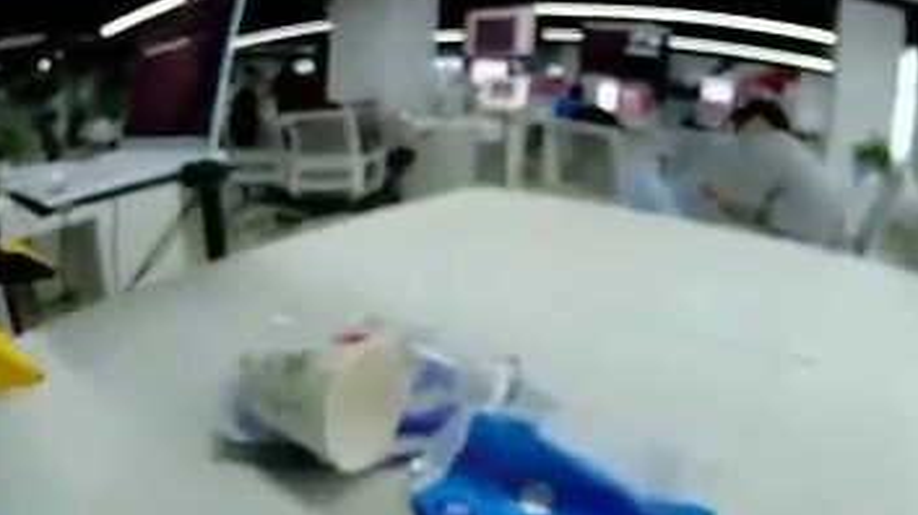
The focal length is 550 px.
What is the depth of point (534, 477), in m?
0.261
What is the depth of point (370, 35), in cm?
494.9
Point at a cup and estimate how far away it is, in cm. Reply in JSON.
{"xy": [331, 396], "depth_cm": 28.4}
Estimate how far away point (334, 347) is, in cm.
31.1
